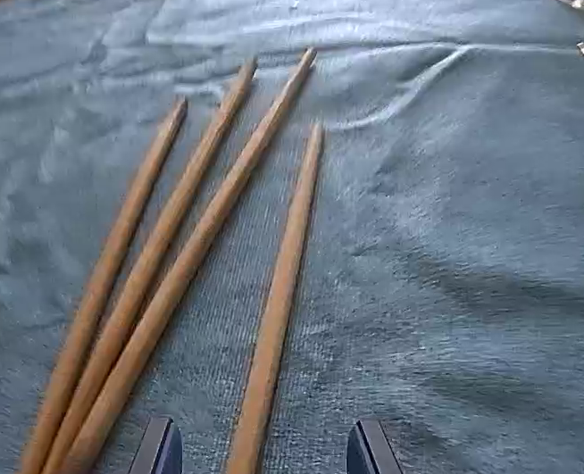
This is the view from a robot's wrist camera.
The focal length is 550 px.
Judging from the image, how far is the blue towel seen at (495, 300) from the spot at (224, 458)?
About 9.7cm

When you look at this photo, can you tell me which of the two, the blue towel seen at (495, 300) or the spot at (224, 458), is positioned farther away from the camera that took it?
The blue towel seen at (495, 300)

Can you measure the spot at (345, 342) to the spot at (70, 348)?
About 9.1cm

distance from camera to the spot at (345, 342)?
About 16.4cm

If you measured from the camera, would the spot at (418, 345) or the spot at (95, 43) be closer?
The spot at (418, 345)

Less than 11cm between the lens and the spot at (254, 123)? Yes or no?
No

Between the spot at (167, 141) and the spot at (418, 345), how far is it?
About 14.9cm

